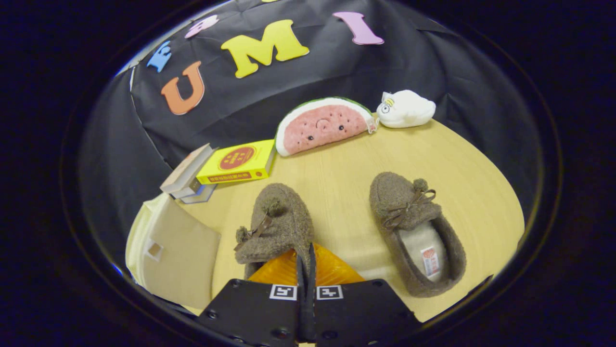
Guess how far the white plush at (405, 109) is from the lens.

It's roughly 36 centimeters from the lens.

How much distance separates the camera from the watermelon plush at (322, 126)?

Estimated at 41 centimeters.

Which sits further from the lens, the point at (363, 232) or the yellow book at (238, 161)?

The yellow book at (238, 161), by depth.

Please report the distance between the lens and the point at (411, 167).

Close to 29 centimeters.

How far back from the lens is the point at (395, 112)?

Its depth is about 38 centimeters.

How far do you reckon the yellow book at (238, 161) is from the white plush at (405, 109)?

54 centimeters

